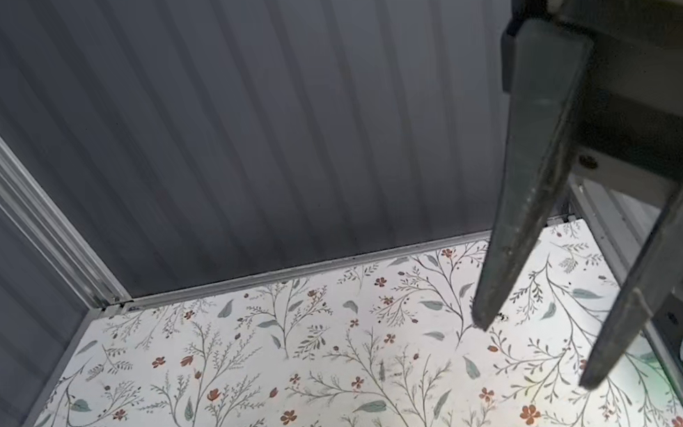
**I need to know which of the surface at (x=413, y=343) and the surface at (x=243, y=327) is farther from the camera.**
The surface at (x=243, y=327)

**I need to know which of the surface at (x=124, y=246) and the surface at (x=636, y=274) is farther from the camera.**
The surface at (x=124, y=246)

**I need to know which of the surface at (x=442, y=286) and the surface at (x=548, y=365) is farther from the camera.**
The surface at (x=442, y=286)

